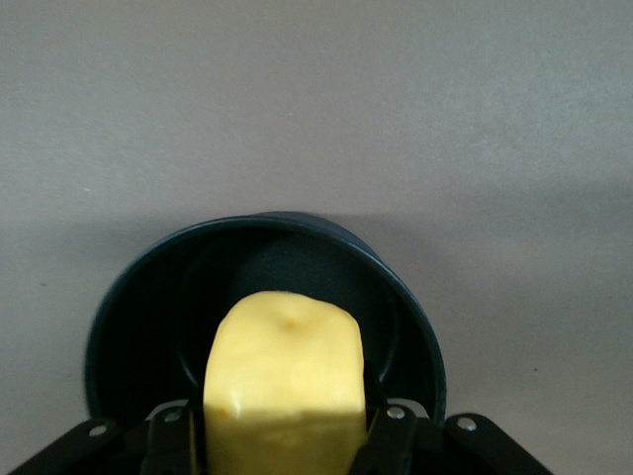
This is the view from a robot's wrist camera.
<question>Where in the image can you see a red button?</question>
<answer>I can't spot any red button.</answer>
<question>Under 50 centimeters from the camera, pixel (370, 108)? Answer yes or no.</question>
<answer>Yes.</answer>
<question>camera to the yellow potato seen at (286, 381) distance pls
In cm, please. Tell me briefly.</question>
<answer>About 11.2 centimeters.</answer>
